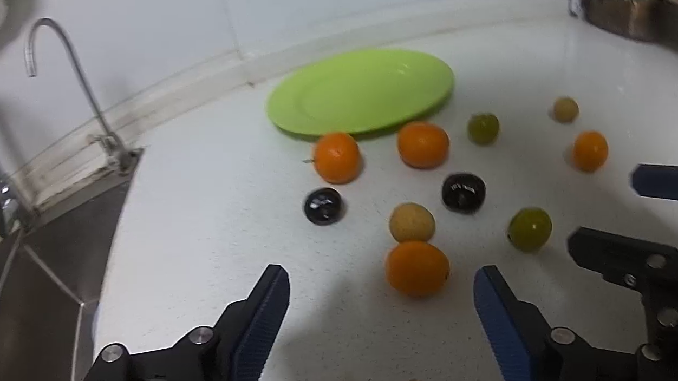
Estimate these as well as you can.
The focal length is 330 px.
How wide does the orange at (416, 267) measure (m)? 0.034 metres
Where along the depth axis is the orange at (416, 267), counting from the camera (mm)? 170 millimetres
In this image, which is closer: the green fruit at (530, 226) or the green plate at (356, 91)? the green fruit
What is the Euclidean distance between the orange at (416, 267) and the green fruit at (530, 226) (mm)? 73 millimetres
